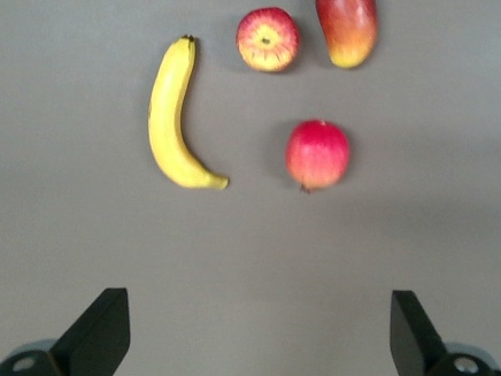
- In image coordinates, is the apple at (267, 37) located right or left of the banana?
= right
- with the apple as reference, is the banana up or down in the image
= down
